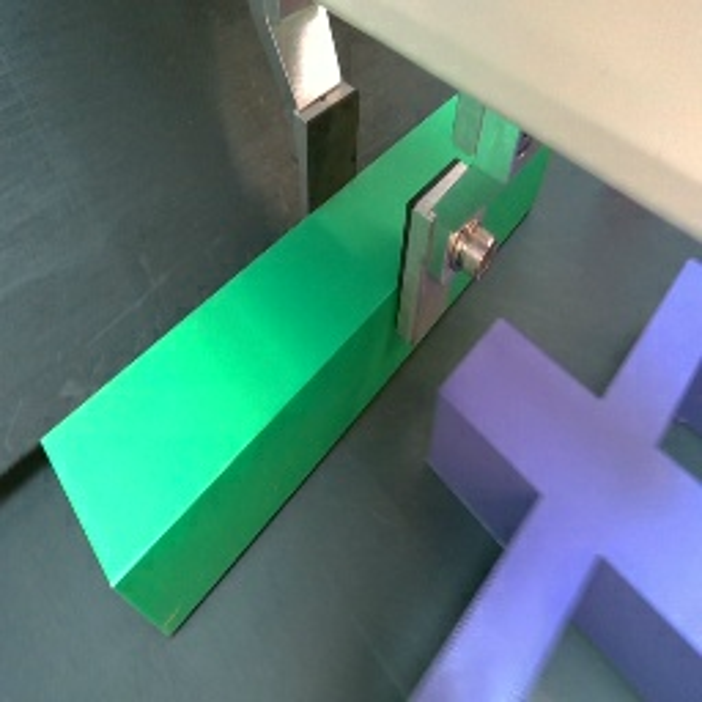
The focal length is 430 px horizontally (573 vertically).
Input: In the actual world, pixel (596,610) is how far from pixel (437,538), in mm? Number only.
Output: 43
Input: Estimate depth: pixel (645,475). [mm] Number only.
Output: 106
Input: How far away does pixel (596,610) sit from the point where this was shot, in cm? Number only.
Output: 10.8
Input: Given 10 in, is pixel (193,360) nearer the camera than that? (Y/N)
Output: Y
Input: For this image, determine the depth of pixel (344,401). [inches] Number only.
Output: 5.9
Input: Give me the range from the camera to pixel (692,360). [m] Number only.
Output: 0.123
